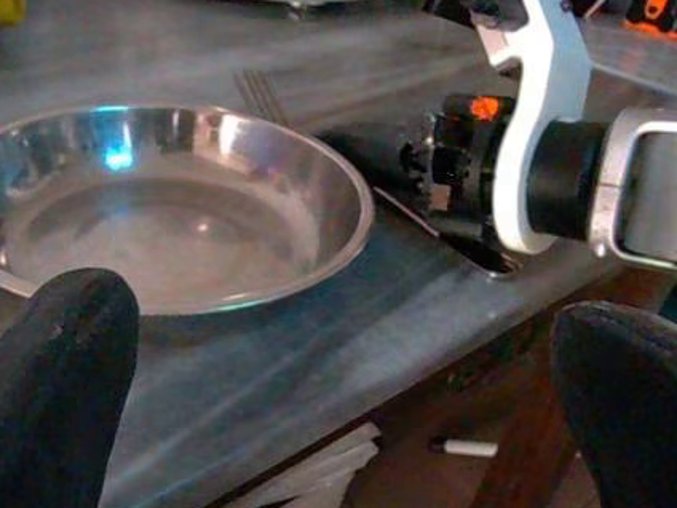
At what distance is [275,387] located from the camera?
20.6 cm

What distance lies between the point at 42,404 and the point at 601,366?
72mm

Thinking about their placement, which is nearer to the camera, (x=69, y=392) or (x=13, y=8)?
(x=69, y=392)

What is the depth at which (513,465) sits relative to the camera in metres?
0.718

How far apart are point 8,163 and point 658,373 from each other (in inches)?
9.50

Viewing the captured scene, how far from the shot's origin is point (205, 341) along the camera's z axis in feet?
0.711

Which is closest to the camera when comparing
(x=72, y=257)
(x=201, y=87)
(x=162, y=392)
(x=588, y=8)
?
(x=162, y=392)

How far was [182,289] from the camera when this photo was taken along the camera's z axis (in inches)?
9.04

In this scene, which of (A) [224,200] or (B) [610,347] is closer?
(B) [610,347]

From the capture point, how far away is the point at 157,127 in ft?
0.965

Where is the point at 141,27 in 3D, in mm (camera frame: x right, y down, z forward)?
(-157, -180, 510)

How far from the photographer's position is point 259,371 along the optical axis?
0.687 ft

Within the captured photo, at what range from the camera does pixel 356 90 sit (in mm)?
460

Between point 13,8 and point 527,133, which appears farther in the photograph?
point 13,8

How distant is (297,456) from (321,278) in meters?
0.059

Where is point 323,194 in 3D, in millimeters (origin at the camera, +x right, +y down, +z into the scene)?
(-7, -26, 285)

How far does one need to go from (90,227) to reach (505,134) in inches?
6.69

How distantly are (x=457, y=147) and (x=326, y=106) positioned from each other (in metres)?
0.168

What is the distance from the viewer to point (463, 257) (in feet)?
0.923

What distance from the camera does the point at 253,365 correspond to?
0.212 metres

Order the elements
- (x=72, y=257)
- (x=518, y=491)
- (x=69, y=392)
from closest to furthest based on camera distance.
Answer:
(x=69, y=392)
(x=72, y=257)
(x=518, y=491)

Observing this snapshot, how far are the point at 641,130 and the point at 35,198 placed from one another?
0.228m

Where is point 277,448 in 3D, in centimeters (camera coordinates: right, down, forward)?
(-1.9, 6.0, 19.6)
